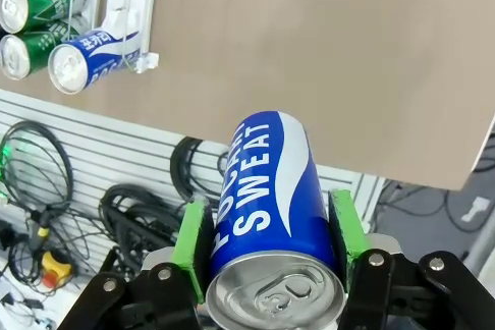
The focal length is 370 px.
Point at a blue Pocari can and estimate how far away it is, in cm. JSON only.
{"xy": [276, 289], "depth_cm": 11.2}
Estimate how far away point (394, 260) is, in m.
0.102
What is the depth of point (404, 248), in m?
1.711
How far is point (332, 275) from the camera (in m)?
0.114
